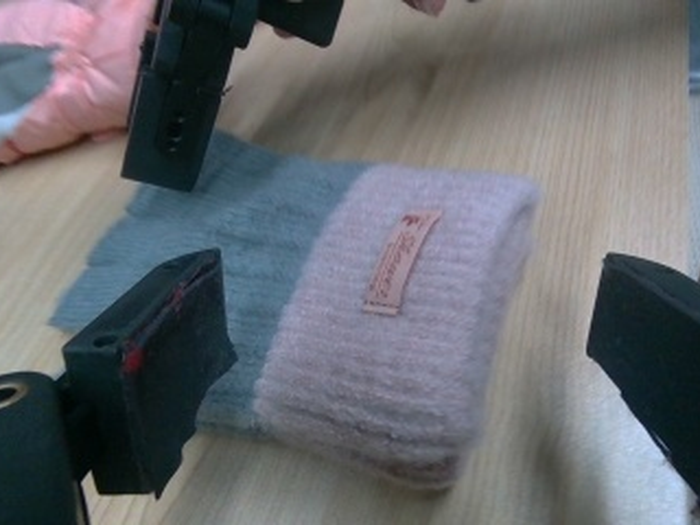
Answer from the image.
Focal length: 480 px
**Question:** Could you estimate how far the surface at [694, 243] is from the camera?
**Answer:** 159 mm

**Question:** which one closer to camera, the surface at [342, 224] or the surface at [617, 31]?
**Answer:** The surface at [342, 224]

**Question:** please estimate depth for the surface at [401, 195]
**Answer:** 156 mm

**Question:** Estimate the true distance between the surface at [617, 31] and the surface at [694, 243].
**Answer:** 104 mm

**Question:** the depth at the surface at [372, 401]?
**Answer:** 117 mm

**Question:** Please report the distance between the lens and the surface at [171, 434].
**Answer:** 79 mm

**Question:** What depth does the camera see the surface at [646, 276] at?
**Answer:** 81 mm

**Question:** Estimate the true distance between the surface at [401, 195] and the surface at [646, 276].
**Answer:** 86 mm

